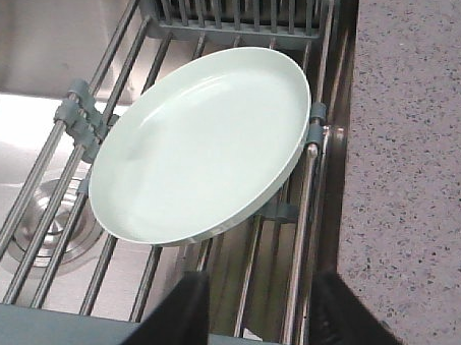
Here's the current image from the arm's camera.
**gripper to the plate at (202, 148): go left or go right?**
Left, as far as I can tell.

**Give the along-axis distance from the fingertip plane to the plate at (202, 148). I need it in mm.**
264 mm ahead.

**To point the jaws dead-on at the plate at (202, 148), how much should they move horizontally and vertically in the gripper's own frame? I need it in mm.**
Move 42 mm to the left and 44 mm down.

